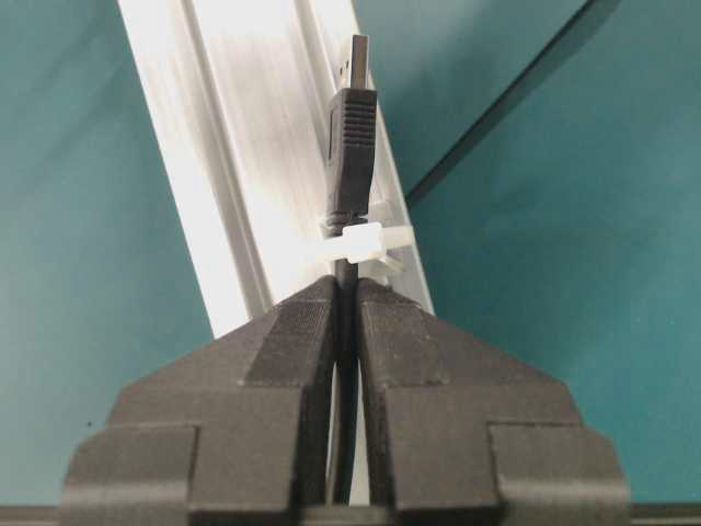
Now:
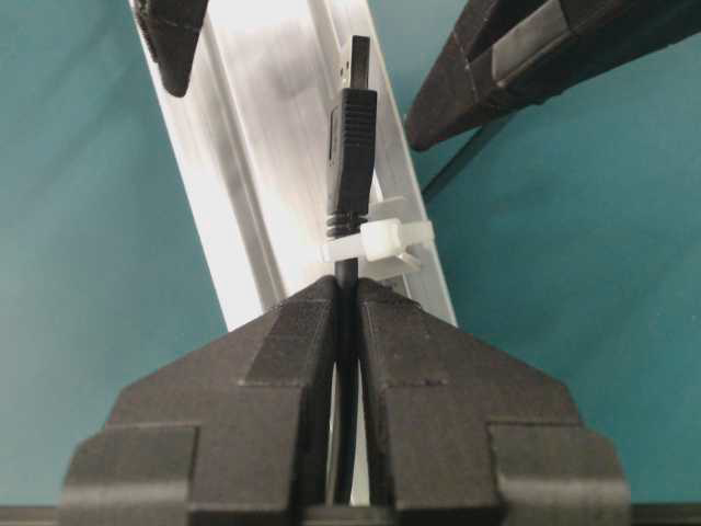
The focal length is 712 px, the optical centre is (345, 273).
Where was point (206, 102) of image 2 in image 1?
[193, 102]
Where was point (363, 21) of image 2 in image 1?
[348, 26]
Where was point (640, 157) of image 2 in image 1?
[621, 162]
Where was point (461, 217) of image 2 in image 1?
[445, 219]
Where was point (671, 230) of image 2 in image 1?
[651, 235]
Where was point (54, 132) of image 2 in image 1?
[45, 130]
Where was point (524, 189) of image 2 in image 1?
[506, 192]
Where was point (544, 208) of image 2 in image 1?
[527, 212]
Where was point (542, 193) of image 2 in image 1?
[525, 197]
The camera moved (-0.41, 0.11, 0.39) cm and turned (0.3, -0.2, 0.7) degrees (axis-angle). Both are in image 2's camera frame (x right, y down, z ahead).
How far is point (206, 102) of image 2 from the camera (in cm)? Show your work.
Same point in image 1: (193, 102)
Lens distortion: small
Corrected for the turn = (193, 102) rotated by (-0.3, 0.2, -0.7) degrees = (194, 108)
Disparity in x = 194 - 206 = -12 px
Pixels from centre = 194 - 345 = -151 px
Depth = (focal length * move right - pixels from centre * move ahead) / disparity = (712 * (-0.41) - (-151) * 0.39) / (-12) = (-291.92 - (-58.89)) / (-12) = -233.03 / (-12) = 19.4 cm
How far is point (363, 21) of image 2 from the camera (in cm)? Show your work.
Same point in image 1: (348, 26)
Lens distortion: small
Corrected for the turn = (348, 26) rotated by (-0.3, 0.2, -0.7) degrees = (347, 30)
Disparity in x = 347 - 363 = -16 px
Pixels from centre = 347 - 345 = 2 px
Depth = (focal length * move right - pixels from centre * move ahead) / disparity = (712 * (-0.41) - 2 * 0.39) / (-16) = (-291.92 - 0.78) / (-16) = -292.7 / (-16) = 18.3 cm
